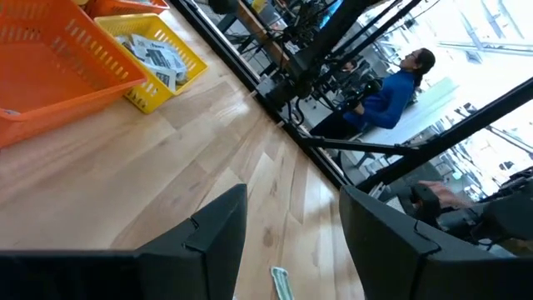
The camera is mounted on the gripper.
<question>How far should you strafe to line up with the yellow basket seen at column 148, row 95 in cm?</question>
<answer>15.7 to the left</answer>
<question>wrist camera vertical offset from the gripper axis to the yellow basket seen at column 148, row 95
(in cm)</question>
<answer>0.9 up</answer>
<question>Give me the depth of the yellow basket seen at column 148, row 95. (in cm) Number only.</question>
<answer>32.8</answer>
